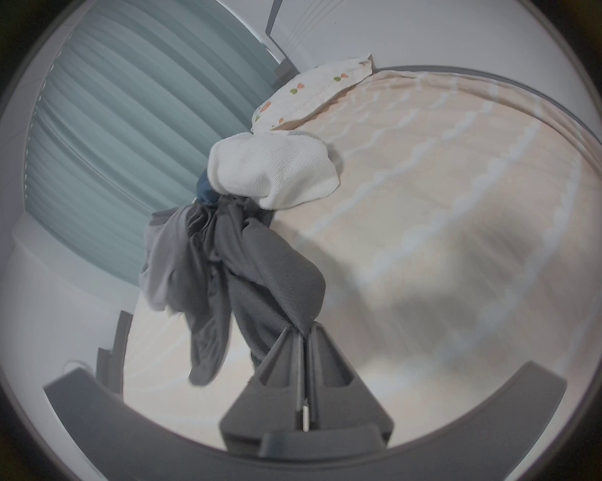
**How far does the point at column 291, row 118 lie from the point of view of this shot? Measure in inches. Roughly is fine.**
Roughly 15 inches from the viewpoint.

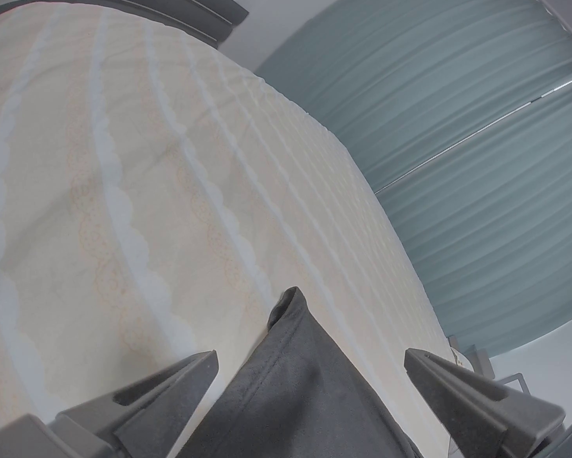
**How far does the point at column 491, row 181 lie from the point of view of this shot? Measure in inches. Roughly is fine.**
Roughly 37 inches from the viewpoint.

